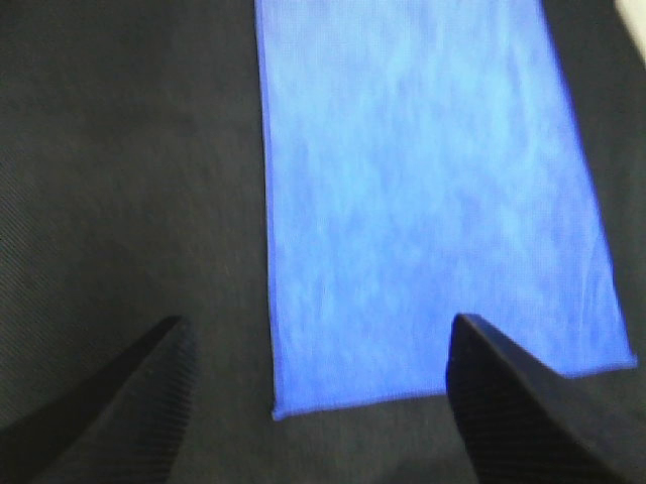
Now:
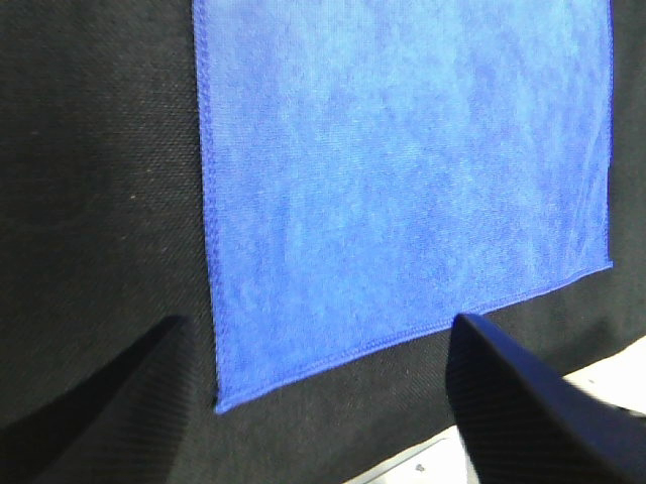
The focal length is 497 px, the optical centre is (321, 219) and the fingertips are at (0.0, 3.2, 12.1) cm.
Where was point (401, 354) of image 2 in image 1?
[420, 406]
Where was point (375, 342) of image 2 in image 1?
[396, 390]
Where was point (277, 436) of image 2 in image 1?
[318, 449]
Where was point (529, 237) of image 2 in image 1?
[535, 326]
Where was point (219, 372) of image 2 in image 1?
[275, 387]
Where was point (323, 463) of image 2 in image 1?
[357, 482]
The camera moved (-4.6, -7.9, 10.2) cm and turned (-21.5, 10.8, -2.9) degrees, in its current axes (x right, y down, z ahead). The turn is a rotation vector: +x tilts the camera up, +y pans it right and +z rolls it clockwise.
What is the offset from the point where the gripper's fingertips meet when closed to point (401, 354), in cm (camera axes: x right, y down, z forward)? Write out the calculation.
Same point in image 1: (420, 406)
Lens distortion: small
Without the rotation = (420, 406) rotated by (21.5, -10.8, 2.9) degrees = (317, 212)
Parallax in y = 212 − 354 = -142 px
Pixels from centre = 212 − 219 = -7 px
Depth = (focal length × move down − pixels from centre × move ahead) / parallax = (497 × (-7.9) − (-7) × 10.2) / (-142) = (-3926.3 − (-71.4)) / (-142) = -3854.9 / (-142) = 27.1 cm
Right of the camera = (x − centre x) × depth / focal length = (401 − 321) × 27.1 / 497 = 4.4 cm
Down from the camera = (y − centre y) × depth / focal length = (354 − 219) × 27.1 / 497 = 7.4 cm
Offset = (right, down, depth) − fingertips = (4.4, 7.4, 27.1) − (0.0, 3.2, 12.1) = (4.4, 4.2, 15.0) cm
Between the fingers? no
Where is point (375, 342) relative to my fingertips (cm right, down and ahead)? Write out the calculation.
Same point in image 1: (396, 390)
Lens distortion: small
Without the rotation = (396, 390) rotated by (21.5, -10.8, 2.9) degrees = (296, 197)
Parallax in y = 197 − 342 = -145 px
Pixels from centre = 197 − 219 = -22 px
Depth = (focal length × move down − pixels from centre × move ahead) / parallax = (497 × (-7.9) − (-22) × 10.2) / (-145) = (-3926.3 − (-224.4)) / (-145) = -3701.9 / (-145) = 25.5 cm
Right of the camera = (x − centre x) × depth / focal length = (375 − 321) × 25.5 / 497 = 2.8 cm
Down from the camera = (y − centre y) × depth / focal length = (342 − 219) × 25.5 / 497 = 6.3 cm
Offset = (right, down, depth) − fingertips = (2.8, 6.3, 25.5) − (0.0, 3.2, 12.1) = (2.8, 3.1, 13.4) cm
Between the fingers? no
